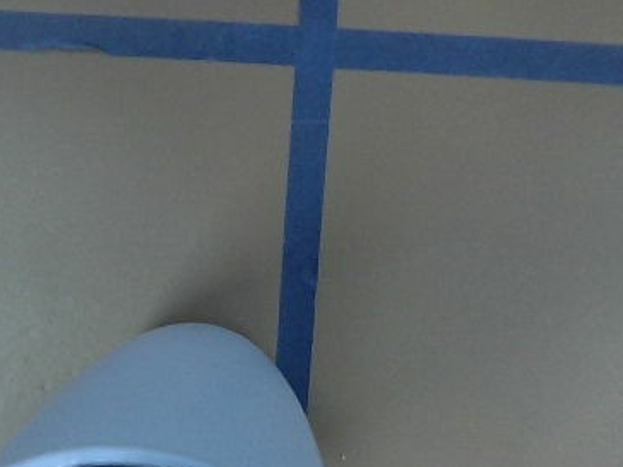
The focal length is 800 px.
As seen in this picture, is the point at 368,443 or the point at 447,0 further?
the point at 368,443

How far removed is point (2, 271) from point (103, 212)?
3.4cm

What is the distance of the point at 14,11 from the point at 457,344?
0.148 meters

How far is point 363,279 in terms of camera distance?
0.220 meters

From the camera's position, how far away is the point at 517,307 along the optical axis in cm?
22.2

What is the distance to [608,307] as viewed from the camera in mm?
223

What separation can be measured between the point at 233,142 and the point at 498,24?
73 millimetres

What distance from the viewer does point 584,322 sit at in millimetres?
224

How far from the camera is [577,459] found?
0.232 meters

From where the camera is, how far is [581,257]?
22.0 cm

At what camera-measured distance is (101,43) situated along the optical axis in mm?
206

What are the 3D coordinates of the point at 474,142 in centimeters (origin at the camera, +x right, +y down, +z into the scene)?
(4.2, -2.3, 21.4)

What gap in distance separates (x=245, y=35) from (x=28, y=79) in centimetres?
5.9

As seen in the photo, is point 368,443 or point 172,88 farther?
point 368,443

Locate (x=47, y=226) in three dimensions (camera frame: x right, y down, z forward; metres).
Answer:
(-0.073, -0.002, 0.215)

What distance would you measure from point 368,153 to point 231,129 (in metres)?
0.037

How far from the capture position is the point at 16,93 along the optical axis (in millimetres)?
208

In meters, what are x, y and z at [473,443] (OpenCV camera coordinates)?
(0.046, 0.060, 0.230)

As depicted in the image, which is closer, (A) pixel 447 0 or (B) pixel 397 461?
(A) pixel 447 0

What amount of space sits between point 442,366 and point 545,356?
0.092 ft

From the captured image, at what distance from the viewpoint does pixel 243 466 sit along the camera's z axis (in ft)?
0.399
